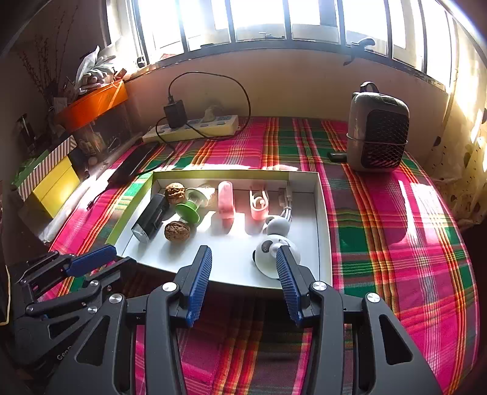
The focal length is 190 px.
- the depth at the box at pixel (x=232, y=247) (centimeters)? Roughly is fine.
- About 20 cm.
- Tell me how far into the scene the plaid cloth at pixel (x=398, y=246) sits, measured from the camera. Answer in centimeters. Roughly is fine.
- The plaid cloth at pixel (x=398, y=246) sits about 17 cm away.
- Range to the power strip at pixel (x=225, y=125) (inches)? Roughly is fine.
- The power strip at pixel (x=225, y=125) sits about 15 in away.
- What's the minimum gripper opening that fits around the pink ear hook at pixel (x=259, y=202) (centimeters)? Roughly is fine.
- Maybe 2 cm.
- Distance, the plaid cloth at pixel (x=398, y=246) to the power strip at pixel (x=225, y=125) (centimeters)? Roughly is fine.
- About 39 cm.
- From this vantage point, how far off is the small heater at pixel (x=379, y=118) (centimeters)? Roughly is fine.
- Around 19 cm.
